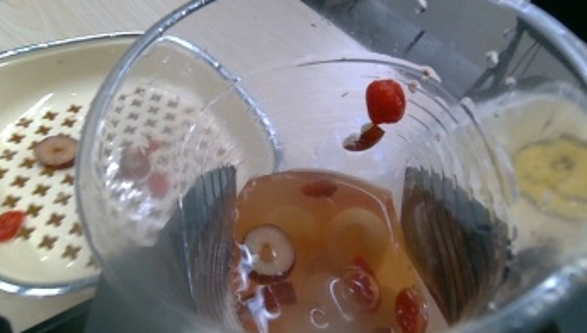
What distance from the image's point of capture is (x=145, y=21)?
1.495 feet

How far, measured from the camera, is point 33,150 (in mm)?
298

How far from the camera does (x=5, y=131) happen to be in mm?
303

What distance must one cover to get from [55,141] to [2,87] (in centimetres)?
6.1

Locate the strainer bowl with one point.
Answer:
(21, 180)

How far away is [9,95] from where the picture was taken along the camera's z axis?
30.7cm

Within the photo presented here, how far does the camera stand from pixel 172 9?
487 millimetres

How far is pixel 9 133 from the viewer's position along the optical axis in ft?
0.99

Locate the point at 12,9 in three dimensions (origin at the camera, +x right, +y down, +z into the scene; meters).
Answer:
(-0.317, -0.178, 0.412)

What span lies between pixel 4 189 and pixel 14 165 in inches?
0.88

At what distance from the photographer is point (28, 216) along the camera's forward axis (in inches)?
10.41

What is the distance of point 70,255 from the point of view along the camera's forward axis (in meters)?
0.26

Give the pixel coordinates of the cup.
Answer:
(336, 250)

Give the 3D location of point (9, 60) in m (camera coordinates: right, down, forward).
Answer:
(-0.232, -0.087, 0.297)
